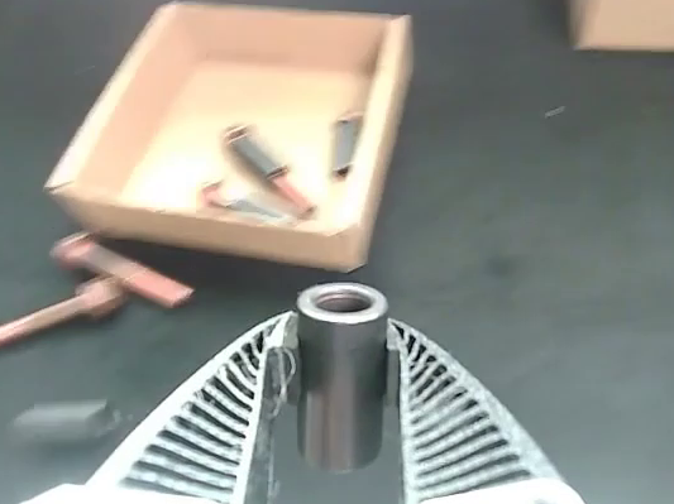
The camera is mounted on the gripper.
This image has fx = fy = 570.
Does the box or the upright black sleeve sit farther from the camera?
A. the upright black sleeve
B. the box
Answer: B
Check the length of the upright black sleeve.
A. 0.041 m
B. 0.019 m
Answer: A
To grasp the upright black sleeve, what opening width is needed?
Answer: 0.019 m
